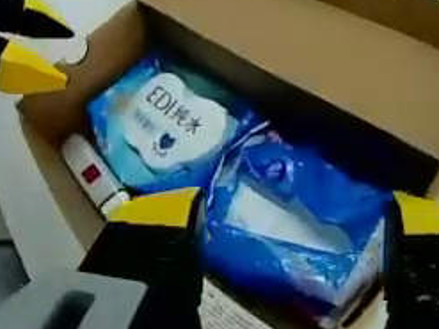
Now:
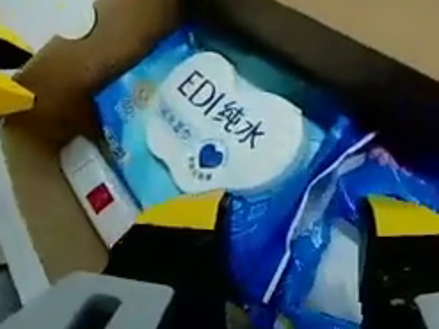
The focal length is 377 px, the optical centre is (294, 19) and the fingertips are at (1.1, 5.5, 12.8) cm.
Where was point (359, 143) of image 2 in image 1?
[258, 127]
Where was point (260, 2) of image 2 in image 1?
[202, 41]
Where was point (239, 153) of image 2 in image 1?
[185, 138]
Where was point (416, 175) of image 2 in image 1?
[295, 148]
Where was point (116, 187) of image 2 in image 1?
[102, 167]
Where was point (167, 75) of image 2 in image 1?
[139, 89]
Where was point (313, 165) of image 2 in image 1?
[229, 143]
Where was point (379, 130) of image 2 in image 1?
[271, 119]
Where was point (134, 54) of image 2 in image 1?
[114, 75]
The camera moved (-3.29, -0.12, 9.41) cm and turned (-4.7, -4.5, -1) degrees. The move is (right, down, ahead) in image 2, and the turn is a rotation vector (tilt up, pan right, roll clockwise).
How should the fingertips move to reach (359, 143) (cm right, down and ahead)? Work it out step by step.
In image 1: (258, 127)
Lens distortion: too large to triangulate
Estimated depth ≈ 15.3 cm
Right of the camera ≈ 2.8 cm
Down from the camera ≈ 5.3 cm
Offset = (right, down, depth) - fingertips = (2.8, 5.3, 15.3) - (1.1, 5.5, 12.8) = (1.7, -0.2, 2.5) cm
Between the fingers? no
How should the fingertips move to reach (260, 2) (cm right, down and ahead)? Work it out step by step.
In image 1: (202, 41)
Lens distortion: too large to triangulate
Estimated depth ≈ 18.0 cm
Right of the camera = (x - centre x) × depth / focal length = (260 - 294) × 18.0 / 377 = -1.6 cm
Down from the camera = (y - centre y) × depth / focal length = (2 - 19) × 18.0 / 377 = -0.8 cm
Offset = (right, down, depth) - fingertips = (-1.6, -0.8, 18.0) - (1.1, 5.5, 12.8) = (-2.7, -6.3, 5.2) cm
Between the fingers? no
